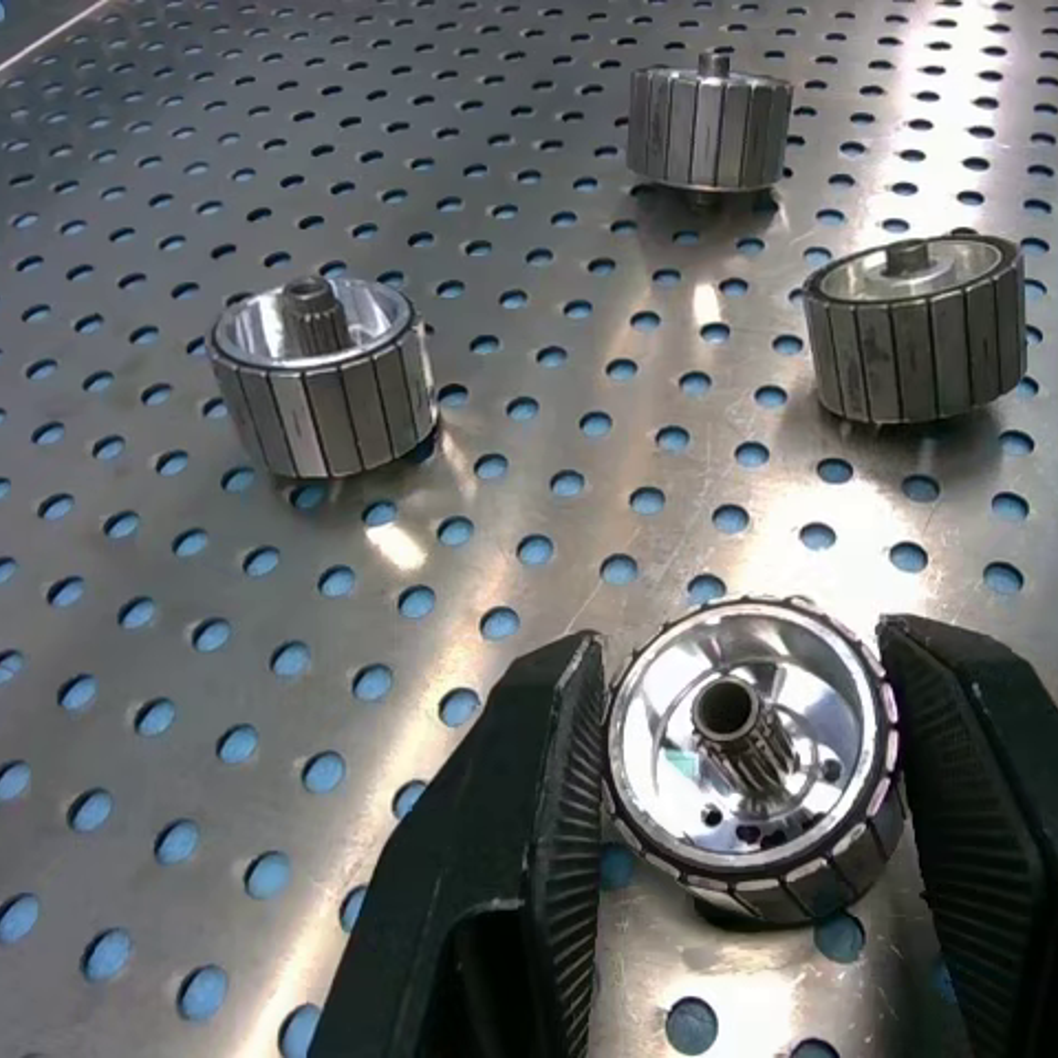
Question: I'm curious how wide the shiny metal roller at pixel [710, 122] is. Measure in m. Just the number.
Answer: 0.038

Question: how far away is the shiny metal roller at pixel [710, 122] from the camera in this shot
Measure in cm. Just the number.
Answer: 19.9

